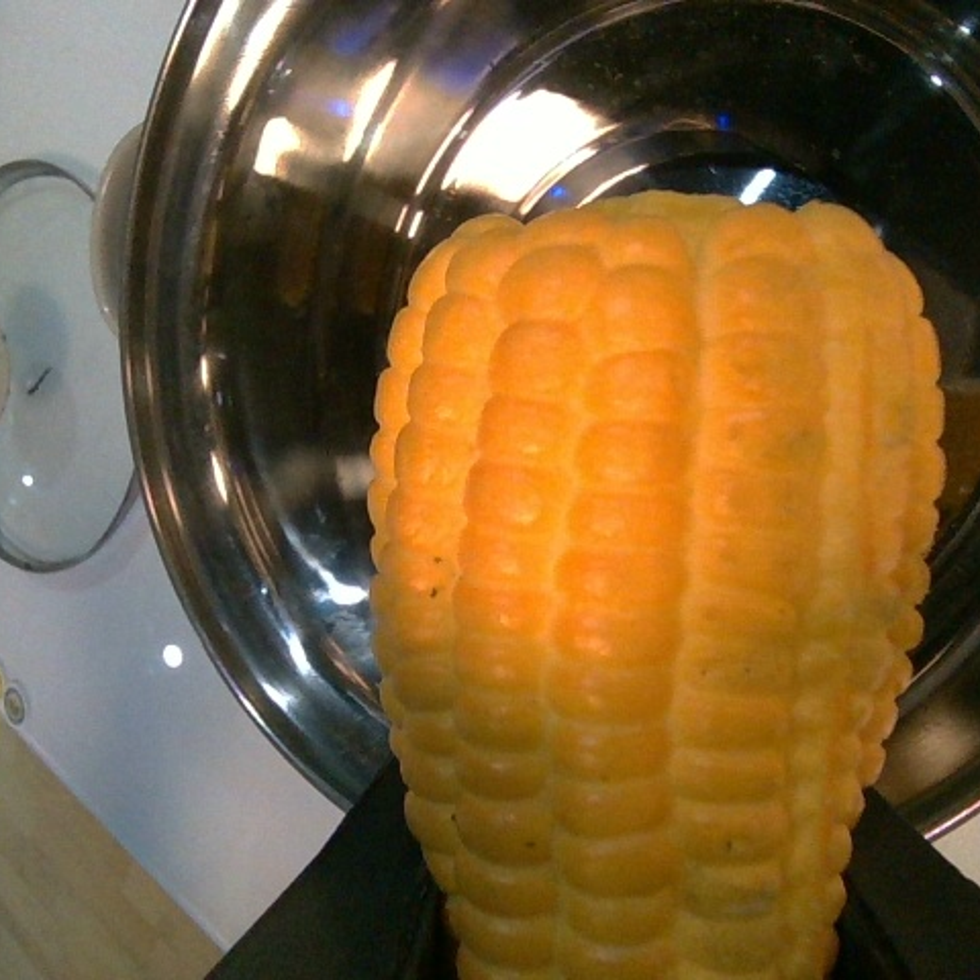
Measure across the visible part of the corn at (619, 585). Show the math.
True size ≈ 4.8 cm
Edges: (372, 585), (925, 585)
Apparent size = 925 - 372 = 553 px
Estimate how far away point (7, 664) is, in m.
0.53
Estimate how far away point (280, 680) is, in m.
0.21
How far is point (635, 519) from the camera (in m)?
0.06
